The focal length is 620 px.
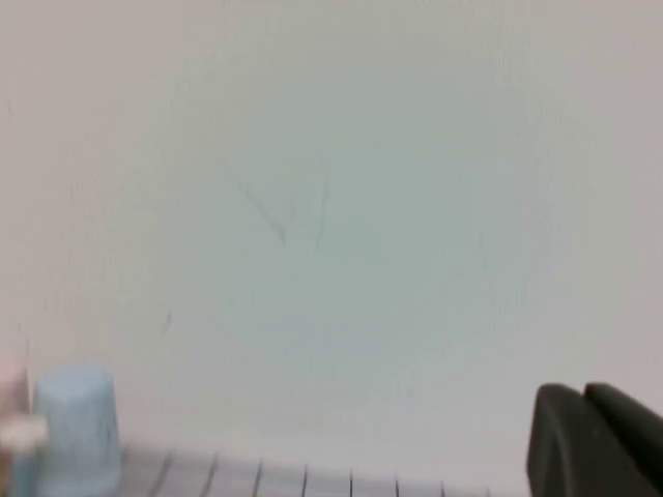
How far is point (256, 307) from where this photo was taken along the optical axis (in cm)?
63.9

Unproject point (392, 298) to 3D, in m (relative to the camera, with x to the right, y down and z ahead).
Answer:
(0.070, 0.043, 0.634)

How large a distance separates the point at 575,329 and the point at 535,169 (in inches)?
6.66

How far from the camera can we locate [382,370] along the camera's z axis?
0.649 meters

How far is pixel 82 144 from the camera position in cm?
61.2

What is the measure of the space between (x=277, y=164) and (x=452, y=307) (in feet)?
0.745

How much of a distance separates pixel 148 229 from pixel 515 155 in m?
0.366

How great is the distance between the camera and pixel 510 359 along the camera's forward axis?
2.112 ft

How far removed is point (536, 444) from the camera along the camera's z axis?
113 millimetres

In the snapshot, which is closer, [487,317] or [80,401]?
[80,401]

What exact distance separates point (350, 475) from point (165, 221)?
32.9 centimetres

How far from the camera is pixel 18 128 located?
61.0cm

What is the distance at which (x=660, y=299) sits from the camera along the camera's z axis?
62.9 cm

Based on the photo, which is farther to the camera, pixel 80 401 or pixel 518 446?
pixel 518 446

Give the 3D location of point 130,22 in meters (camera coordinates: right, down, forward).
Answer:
(-0.179, -0.218, 0.587)

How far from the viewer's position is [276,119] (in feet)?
1.971

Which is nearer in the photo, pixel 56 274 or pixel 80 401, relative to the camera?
pixel 80 401
